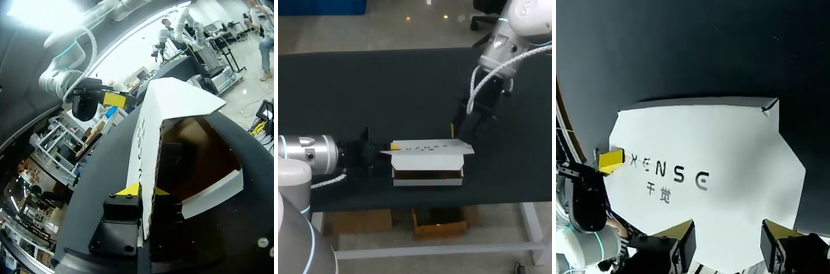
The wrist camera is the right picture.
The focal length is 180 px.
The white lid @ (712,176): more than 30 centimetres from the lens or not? no
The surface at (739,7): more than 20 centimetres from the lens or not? no
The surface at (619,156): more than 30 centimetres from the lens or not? no
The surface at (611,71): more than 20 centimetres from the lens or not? yes
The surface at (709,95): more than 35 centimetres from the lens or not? no
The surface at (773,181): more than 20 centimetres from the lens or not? no
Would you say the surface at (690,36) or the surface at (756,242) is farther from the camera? the surface at (690,36)
